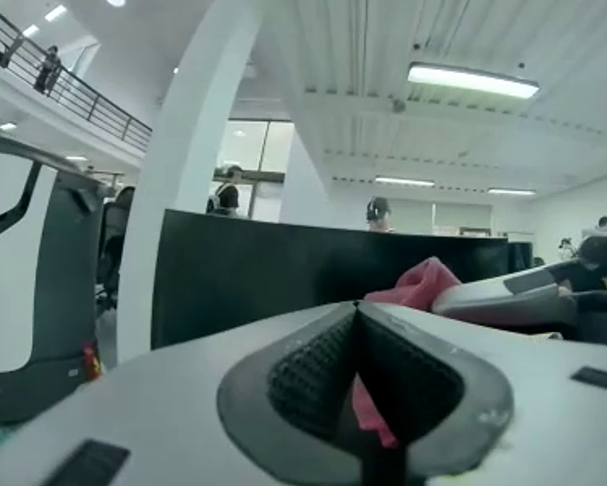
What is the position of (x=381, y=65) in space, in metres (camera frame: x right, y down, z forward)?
(0.705, -1.683, 1.859)

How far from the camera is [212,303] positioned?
0.25m

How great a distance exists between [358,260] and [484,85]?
2176 mm

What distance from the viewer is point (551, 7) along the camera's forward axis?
639 millimetres

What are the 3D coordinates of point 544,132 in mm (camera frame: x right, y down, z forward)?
(3045, -1254, 1972)

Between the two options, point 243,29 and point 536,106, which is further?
point 536,106

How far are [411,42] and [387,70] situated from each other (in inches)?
18.23

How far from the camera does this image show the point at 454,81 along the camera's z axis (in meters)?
1.43

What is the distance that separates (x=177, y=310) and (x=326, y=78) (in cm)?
271.6

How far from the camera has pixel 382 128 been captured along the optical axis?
313.9 centimetres

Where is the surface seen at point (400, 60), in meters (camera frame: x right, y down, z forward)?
(0.863, -1.667, 1.732)

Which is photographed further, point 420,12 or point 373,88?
point 373,88

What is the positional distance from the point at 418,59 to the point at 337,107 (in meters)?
1.07

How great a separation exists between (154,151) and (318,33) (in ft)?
5.55

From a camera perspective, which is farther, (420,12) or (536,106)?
(536,106)

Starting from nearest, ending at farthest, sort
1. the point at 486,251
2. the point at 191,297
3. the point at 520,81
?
the point at 486,251 < the point at 191,297 < the point at 520,81

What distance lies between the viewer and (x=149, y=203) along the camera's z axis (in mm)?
975

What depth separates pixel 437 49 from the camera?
1461mm

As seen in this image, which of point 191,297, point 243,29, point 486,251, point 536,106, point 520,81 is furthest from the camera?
point 536,106

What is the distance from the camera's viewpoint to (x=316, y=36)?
1650 millimetres

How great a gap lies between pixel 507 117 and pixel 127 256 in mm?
3702

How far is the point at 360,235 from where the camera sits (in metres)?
0.22

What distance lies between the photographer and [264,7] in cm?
109.3
